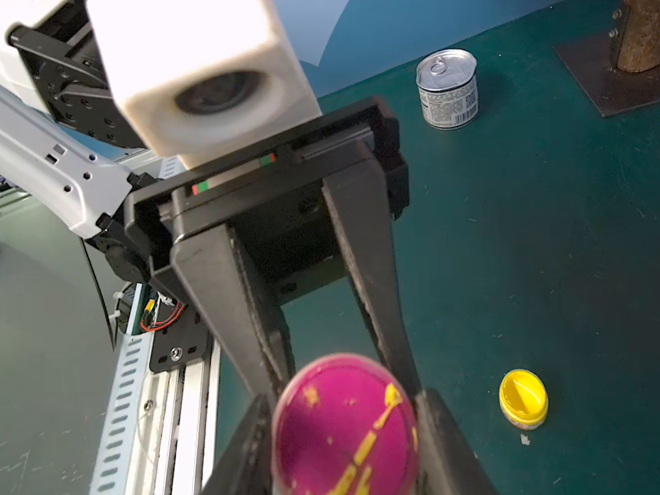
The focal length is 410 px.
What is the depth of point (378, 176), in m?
0.138
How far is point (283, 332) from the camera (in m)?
0.141
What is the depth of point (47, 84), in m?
0.236
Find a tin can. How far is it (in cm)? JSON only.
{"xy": [447, 70], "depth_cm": 51.5}
